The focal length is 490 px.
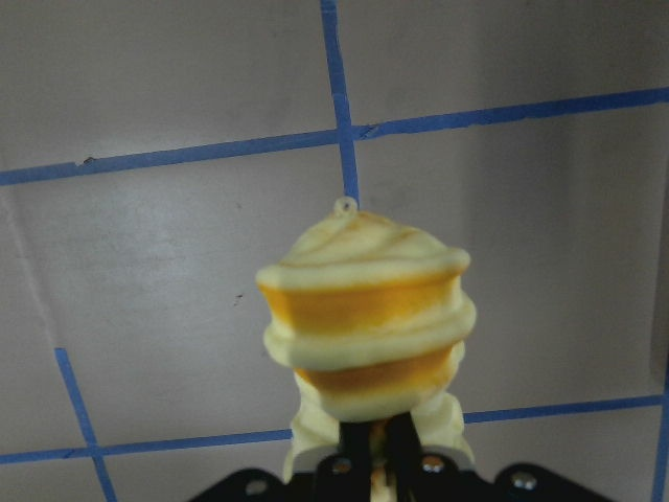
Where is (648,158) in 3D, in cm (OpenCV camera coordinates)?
(21.5, -6.4, 33.4)

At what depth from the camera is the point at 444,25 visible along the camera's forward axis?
0.310 meters

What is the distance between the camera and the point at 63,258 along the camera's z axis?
36.5 cm

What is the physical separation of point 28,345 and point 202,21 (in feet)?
0.938

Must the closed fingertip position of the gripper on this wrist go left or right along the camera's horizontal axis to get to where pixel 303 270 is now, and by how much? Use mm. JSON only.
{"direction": "left", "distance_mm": 21}

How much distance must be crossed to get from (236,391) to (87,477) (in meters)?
0.167

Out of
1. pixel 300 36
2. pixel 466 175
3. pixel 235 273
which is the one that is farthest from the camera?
pixel 235 273

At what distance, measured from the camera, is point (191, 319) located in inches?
14.93

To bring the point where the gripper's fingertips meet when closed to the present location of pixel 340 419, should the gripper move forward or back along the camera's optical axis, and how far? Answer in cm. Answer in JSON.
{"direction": "back", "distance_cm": 2.0}

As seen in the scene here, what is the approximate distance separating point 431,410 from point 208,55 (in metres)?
0.270

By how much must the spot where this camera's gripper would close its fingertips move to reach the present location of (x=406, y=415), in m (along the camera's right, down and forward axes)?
(0.009, -0.009, -0.017)

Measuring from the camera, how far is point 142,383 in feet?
1.306

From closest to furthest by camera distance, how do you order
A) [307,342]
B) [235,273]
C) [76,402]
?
[307,342] < [235,273] < [76,402]

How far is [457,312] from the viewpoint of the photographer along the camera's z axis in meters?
0.146

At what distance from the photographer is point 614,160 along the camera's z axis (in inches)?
13.19

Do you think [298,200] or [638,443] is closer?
[298,200]

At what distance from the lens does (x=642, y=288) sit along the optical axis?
364mm

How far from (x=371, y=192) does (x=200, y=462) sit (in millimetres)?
278

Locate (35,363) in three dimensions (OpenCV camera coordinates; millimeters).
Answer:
(-245, 91, 394)

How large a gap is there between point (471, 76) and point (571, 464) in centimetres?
33.3

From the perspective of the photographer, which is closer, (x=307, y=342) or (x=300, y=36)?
(x=307, y=342)

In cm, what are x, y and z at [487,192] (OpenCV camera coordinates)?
(10.7, -4.1, 34.4)

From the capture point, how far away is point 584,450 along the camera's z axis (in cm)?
41.1

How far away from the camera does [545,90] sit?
32.1 centimetres

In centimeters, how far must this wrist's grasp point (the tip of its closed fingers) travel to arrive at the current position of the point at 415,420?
2.0

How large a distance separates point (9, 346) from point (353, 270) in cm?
37.6

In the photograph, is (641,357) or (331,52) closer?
(331,52)
